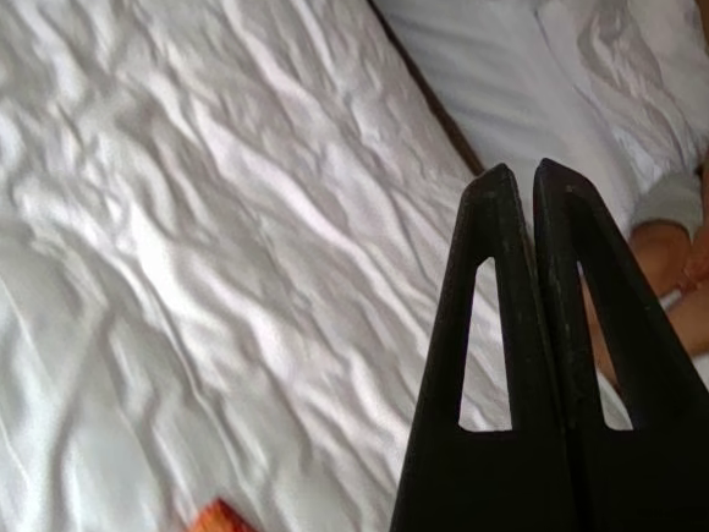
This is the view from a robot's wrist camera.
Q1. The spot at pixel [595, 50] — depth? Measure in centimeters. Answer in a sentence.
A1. It's roughly 169.1cm from the lens.

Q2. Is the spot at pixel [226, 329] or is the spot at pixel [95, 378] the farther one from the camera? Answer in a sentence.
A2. The spot at pixel [226, 329], it's more distant.

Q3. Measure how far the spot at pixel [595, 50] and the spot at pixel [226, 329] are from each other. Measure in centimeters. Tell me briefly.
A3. Looks like 136.1cm.

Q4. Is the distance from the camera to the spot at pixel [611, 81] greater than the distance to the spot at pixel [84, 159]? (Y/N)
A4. Y

